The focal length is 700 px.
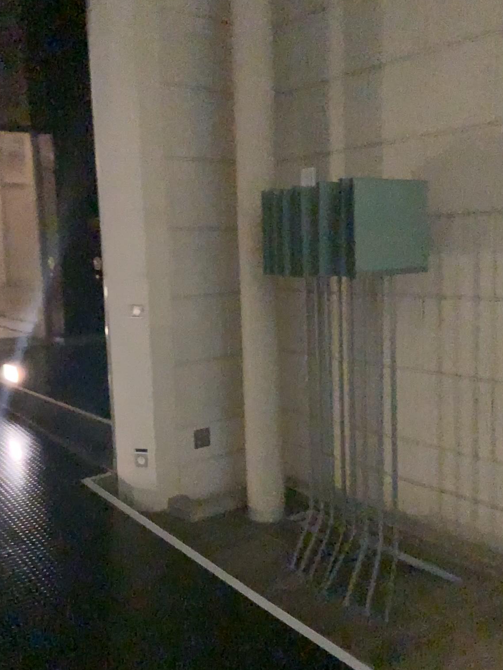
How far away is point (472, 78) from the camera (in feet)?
10.8

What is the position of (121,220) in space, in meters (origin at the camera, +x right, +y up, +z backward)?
(-0.73, 0.65, -3.98)

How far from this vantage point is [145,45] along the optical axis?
12.8 ft

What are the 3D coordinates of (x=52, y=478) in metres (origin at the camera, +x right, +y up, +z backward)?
(-1.20, -0.86, -4.24)

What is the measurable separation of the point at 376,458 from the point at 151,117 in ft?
7.38

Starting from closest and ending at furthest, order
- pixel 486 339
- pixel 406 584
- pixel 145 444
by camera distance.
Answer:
pixel 406 584 < pixel 486 339 < pixel 145 444

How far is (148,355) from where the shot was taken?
4.07 m

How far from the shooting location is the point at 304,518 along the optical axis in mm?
3682

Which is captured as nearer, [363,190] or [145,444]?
[363,190]

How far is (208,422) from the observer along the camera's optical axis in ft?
14.4

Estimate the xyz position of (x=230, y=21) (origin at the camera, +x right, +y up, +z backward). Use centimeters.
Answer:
(-12, 184, -414)

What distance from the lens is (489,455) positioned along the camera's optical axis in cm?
346

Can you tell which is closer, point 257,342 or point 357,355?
point 357,355

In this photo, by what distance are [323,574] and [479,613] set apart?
702mm

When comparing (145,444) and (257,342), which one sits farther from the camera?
(145,444)

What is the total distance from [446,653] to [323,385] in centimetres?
134

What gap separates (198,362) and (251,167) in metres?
1.22

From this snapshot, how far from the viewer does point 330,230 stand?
307 centimetres

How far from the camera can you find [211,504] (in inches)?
169

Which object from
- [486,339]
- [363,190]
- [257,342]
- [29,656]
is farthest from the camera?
[257,342]

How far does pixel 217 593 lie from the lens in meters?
2.99

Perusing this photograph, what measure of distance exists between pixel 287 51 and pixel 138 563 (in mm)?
2993

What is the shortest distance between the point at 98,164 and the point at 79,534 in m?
1.98
